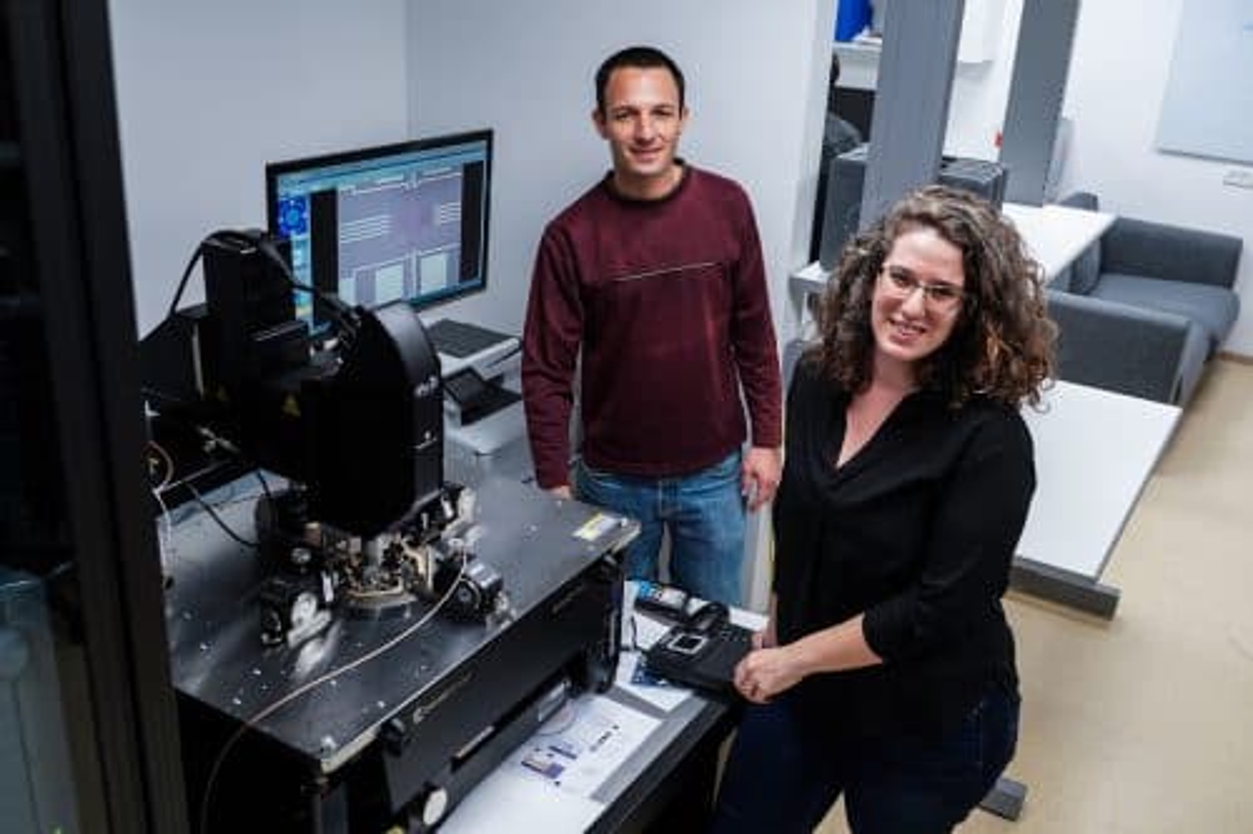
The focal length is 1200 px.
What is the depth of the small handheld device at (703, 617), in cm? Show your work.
Edges: (684, 629), (728, 607)
True size ≈ 7.0 cm
Apparent size = √((728 - 684)² + (629 - 607)²) = 49 px
Depth = focal length × true size / apparent size = 1200 × 7.0 / 49 = 171.4 cm
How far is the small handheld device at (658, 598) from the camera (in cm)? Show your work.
Edges: (636, 591), (688, 609)
True size ≈ 8.0 cm
Apparent size = √((688 - 636)² + (609 - 591)²) = 55 px
Depth = focal length × true size / apparent size = 1200 × 8.0 / 55 = 174.5 cm
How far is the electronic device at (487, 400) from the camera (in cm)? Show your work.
Edges: (452, 415), (514, 389)
True size ≈ 13.5 cm
Apparent size = √((514 - 452)² + (415 - 389)²) = 67 px
Depth = focal length × true size / apparent size = 1200 × 13.5 / 67 = 241.8 cm
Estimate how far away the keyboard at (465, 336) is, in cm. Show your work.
Edges: (430, 324), (510, 340)
True size ≈ 17.2 cm
Apparent size = √((510 - 430)² + (340 - 324)²) = 82 px
Depth = focal length × true size / apparent size = 1200 × 17.2 / 82 = 251.7 cm
